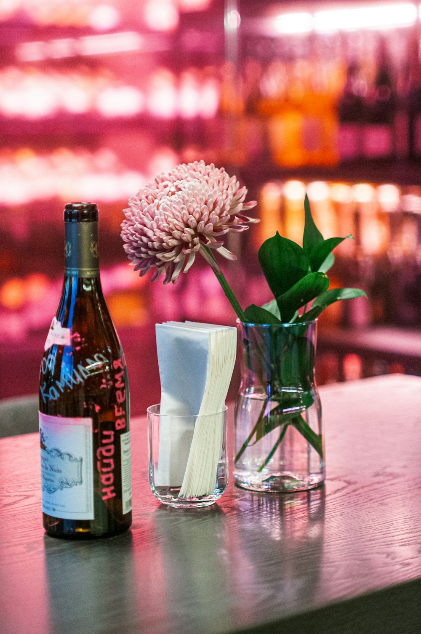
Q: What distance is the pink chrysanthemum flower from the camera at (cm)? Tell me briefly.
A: Close to 109.2 cm.
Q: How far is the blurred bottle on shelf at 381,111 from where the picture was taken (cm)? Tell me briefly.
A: Looks like 289.9 cm.
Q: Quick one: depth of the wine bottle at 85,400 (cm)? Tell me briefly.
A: 106.1 cm or so.
